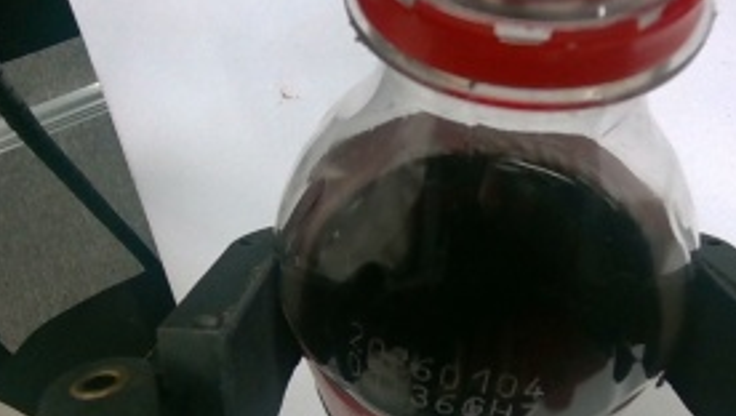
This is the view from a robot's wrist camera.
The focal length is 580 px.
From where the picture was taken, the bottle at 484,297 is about 2.8 inches away.
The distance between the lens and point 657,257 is 3.0 inches.
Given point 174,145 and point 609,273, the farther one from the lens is point 174,145.
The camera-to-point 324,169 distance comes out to 3.2 inches.
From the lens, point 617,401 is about 3.1 inches away.
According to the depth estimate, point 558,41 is 2.0 inches from the camera.
